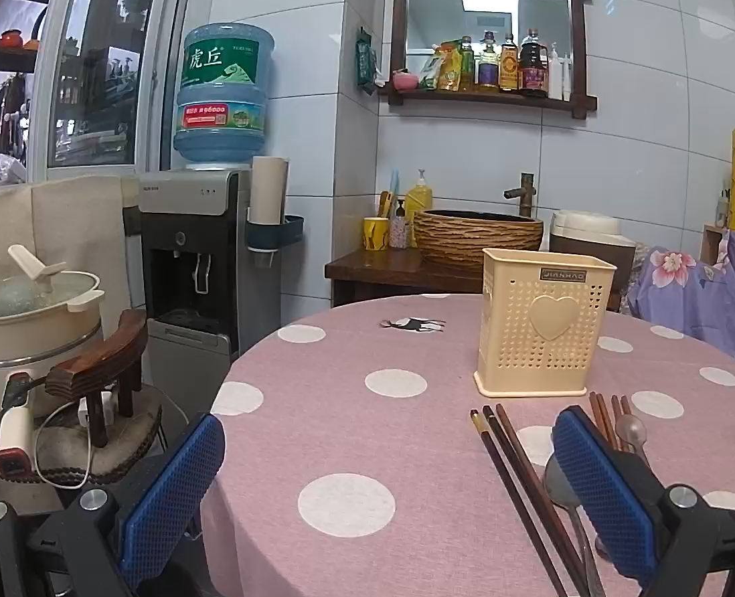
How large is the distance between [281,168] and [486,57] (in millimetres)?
827

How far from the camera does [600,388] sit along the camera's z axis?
0.436m

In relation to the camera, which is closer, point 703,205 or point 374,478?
point 374,478

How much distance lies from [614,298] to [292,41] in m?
1.149

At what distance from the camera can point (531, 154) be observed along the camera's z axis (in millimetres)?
1292

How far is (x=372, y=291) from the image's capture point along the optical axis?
1.122 meters

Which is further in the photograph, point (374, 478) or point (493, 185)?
point (493, 185)

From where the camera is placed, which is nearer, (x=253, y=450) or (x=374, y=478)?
(x=374, y=478)

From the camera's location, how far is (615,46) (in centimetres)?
107.7

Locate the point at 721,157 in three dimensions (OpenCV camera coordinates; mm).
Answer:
(1327, -533, 1044)

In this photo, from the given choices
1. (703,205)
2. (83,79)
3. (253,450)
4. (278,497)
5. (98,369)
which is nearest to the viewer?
(278,497)

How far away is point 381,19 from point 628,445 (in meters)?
1.530

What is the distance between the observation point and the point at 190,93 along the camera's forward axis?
89.8 cm

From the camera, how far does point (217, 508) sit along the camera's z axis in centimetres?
28.5

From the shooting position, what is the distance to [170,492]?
0.078m

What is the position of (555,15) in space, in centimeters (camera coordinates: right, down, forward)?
(67.4, -104.0, 111.9)

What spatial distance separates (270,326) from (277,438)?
0.880 meters

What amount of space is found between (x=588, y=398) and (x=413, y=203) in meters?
1.066

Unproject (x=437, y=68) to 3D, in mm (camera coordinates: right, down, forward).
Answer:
(229, -782, 1226)

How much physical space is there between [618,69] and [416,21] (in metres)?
0.773

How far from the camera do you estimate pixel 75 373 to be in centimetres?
38.5

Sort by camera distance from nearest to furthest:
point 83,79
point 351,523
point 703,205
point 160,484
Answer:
1. point 160,484
2. point 351,523
3. point 83,79
4. point 703,205

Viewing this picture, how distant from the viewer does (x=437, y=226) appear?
1.061 m
